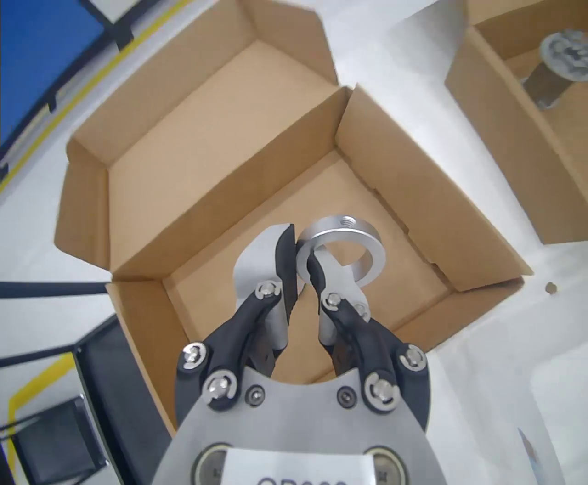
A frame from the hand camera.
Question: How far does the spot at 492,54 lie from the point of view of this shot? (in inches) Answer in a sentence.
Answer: The depth is 6.8 inches.

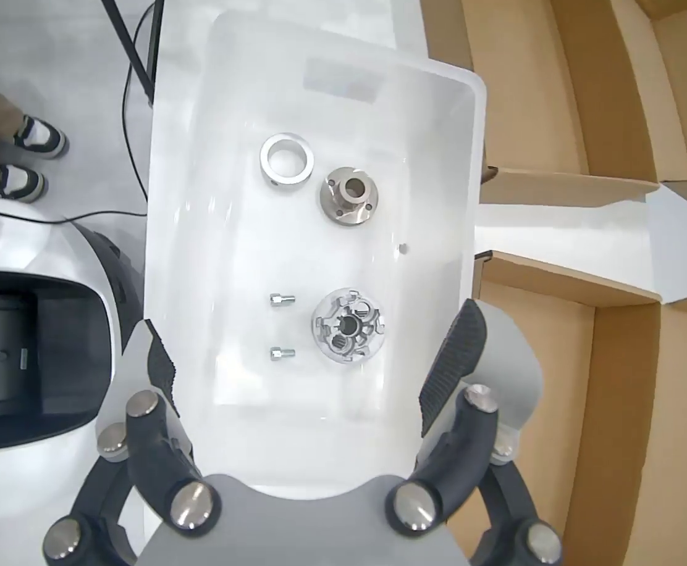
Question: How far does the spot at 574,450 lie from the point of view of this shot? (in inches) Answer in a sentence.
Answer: The depth is 13.1 inches.

